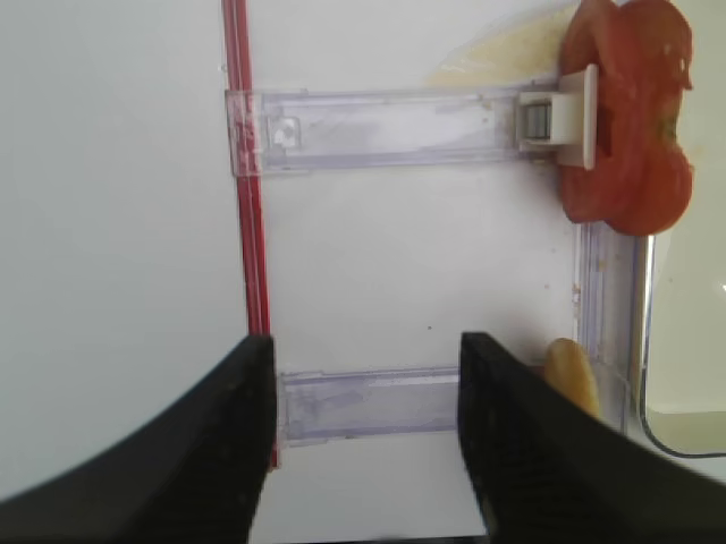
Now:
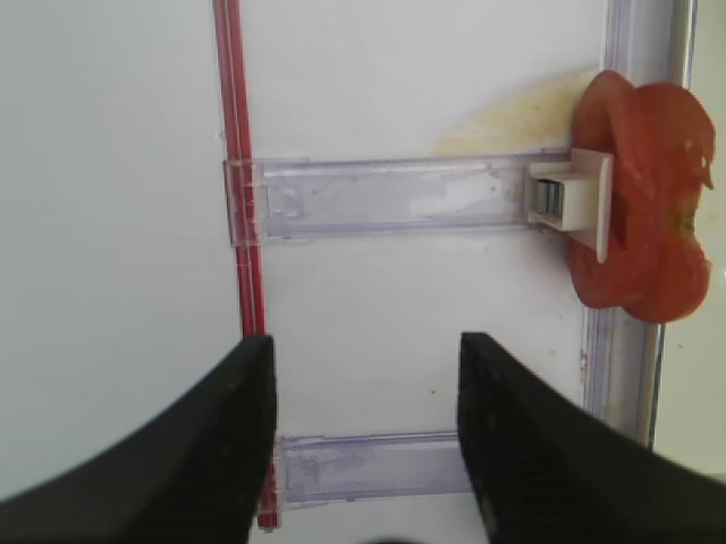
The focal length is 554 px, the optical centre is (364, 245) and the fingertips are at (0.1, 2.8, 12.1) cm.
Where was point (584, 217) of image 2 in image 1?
[571, 130]
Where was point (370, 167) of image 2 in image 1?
[367, 98]
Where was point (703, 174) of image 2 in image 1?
[683, 77]
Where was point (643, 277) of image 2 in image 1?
[629, 183]
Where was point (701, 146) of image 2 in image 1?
[679, 49]
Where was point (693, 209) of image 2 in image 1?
[675, 116]
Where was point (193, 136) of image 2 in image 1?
[196, 67]
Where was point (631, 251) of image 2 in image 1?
[616, 157]
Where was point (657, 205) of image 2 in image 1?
[639, 107]
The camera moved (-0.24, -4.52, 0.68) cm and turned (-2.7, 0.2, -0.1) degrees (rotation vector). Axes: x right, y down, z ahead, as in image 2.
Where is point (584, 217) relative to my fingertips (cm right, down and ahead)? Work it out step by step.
Match in image 1: (571, 130)
Lens distortion: small
With the camera's turn undone = (571, 130) rotated by (2.7, -0.2, 0.1) degrees = (571, 103)
Shift in y = 103 − 217 = -114 px
Pixels from centre = 103 − 245 = -142 px
Depth = (focal length × move down − pixels from centre × move ahead) ÷ shift = (554 × (-4.52) − (-142) × 0.68) ÷ (-114) = (-2504.08 − (-96.56)) ÷ (-114) = -2407.52 ÷ (-114) = 21.1 cm
Right of the camera = (x − centre x) × depth ÷ focal length = (584 − 364) × 21.1 ÷ 554 = 8.4 cm
Down from the camera = (y − centre y) × depth ÷ focal length = (217 − 245) × 21.1 ÷ 554 = -1.1 cm
Offset = (right, down, depth) − fingertips = (8.4, -1.1, 21.1) − (0.1, 2.8, 12.1) = (8.3, -3.9, 9.0) cm
Would the fingertips close on that exact spot? no
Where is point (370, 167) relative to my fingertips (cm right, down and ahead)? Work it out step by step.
Match in image 1: (367, 98)
Lens distortion: small
With the camera's turn undone = (367, 98) rotated by (2.7, -0.2, 0.1) degrees = (365, 70)
Shift in y = 70 − 167 = -97 px
Pixels from centre = 70 − 245 = -175 px
Depth = (focal length × move down − pixels from centre × move ahead) ÷ shift = (554 × (-4.52) − (-175) × 0.68) ÷ (-97) = (-2504.08 − (-119)) ÷ (-97) = -2385.08 ÷ (-97) = 24.6 cm
Right of the camera = (x − centre x) × depth ÷ focal length = (370 − 364) × 24.6 ÷ 554 = 0.3 cm
Down from the camera = (y − centre y) × depth ÷ focal length = (167 − 245) × 24.6 ÷ 554 = -3.5 cm
Offset = (right, down, depth) − fingertips = (0.3, -3.5, 24.6) − (0.1, 2.8, 12.1) = (0.2, -6.3, 12.5) cm
Would the fingertips close on that exact spot? no
